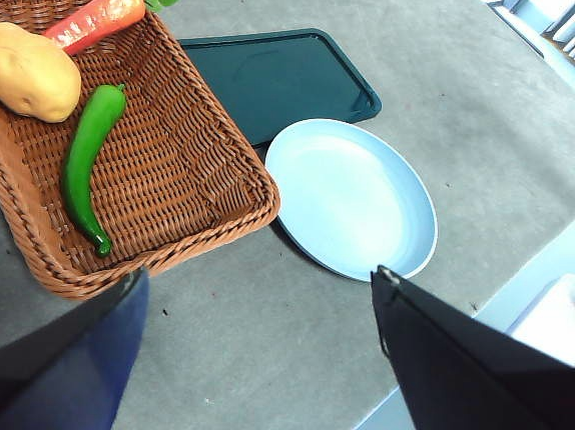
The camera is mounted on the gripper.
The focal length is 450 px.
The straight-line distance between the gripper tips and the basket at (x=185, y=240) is 8.1 in.
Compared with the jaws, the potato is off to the left.
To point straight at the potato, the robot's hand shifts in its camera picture up.
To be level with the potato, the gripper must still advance 9.7 in.
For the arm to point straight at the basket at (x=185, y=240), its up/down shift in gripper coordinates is 3.1 in down.
